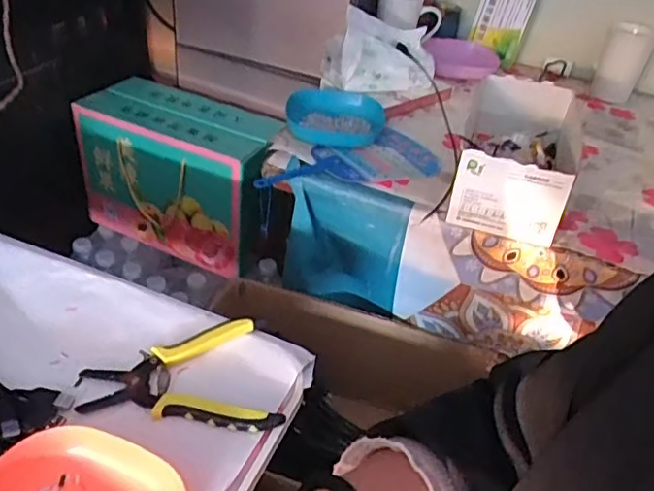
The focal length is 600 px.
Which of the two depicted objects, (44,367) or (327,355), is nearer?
(44,367)

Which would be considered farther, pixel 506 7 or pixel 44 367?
pixel 506 7

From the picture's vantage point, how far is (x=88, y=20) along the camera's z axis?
3.102 ft

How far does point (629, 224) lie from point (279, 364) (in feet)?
1.529

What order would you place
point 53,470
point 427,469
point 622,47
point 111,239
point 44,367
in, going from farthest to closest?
point 111,239 → point 622,47 → point 44,367 → point 53,470 → point 427,469

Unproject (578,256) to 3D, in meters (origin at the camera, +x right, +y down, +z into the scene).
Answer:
(0.282, 0.012, 0.668)

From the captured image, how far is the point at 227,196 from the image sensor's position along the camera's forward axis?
0.938 meters

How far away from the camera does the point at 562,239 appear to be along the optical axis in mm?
691

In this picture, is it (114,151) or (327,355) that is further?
(114,151)

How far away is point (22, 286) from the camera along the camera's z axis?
57.5cm

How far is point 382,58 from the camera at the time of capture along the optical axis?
894mm

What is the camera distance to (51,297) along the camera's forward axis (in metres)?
0.569

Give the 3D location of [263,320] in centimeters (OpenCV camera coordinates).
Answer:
(-9.3, 11.0, 87.6)

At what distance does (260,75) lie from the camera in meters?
0.996

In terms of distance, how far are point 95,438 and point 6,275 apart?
0.813 ft

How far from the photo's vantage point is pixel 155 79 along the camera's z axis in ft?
3.686

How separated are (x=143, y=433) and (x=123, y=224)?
2.230 feet

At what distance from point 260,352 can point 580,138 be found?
0.599m

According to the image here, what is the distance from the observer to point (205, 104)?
1006mm

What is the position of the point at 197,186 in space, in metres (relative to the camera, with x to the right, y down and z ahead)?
(-0.206, -0.093, 0.950)

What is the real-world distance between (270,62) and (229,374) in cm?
66.7

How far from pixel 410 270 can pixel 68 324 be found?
0.407 metres

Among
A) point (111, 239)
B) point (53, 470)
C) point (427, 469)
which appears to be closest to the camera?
point (427, 469)
